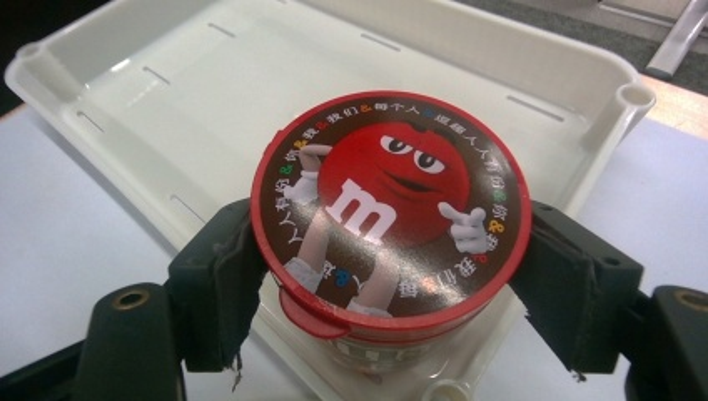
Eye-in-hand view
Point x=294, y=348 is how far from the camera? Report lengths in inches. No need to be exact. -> About 6 in.
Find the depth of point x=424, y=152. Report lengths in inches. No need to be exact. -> About 4 in.
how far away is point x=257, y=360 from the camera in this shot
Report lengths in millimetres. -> About 160 mm.
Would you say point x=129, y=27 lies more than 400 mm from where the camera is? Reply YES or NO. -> NO.
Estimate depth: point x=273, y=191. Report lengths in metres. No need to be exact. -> About 0.09 m.
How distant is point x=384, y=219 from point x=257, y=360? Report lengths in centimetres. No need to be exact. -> About 11 cm.
